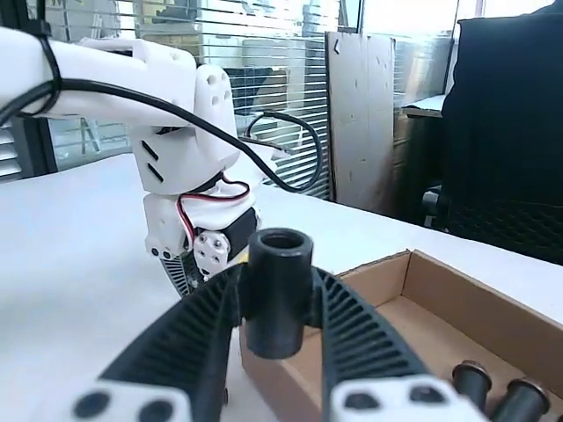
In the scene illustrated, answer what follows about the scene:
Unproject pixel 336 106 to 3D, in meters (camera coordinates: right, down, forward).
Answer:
(0.139, -0.307, 1.167)

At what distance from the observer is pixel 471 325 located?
0.28 meters

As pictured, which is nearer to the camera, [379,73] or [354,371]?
[354,371]

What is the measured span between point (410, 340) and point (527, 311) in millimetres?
75

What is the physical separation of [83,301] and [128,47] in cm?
20.8

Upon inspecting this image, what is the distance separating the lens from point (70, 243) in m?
0.39

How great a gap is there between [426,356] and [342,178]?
1052 millimetres

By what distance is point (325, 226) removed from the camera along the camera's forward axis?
1.480 ft

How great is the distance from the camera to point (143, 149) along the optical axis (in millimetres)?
228

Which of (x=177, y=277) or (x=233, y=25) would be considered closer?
(x=177, y=277)

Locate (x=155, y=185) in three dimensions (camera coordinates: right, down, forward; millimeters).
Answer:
(-79, -15, 233)

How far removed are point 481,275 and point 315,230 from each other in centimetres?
17.0

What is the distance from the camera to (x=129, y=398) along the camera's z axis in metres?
0.07

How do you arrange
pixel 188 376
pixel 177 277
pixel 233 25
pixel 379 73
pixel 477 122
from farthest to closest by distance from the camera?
pixel 379 73, pixel 233 25, pixel 477 122, pixel 177 277, pixel 188 376

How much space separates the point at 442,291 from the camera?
293mm

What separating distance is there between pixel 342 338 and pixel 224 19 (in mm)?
950

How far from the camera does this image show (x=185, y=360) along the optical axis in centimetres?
8.7

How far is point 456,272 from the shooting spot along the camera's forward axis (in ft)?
0.93

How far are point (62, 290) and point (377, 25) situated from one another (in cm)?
124.7

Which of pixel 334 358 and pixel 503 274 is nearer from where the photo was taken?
pixel 334 358

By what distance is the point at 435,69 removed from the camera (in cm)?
156.5

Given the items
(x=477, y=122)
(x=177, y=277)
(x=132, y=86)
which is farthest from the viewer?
(x=477, y=122)

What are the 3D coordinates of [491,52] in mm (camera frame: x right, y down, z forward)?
(311, -245, 612)
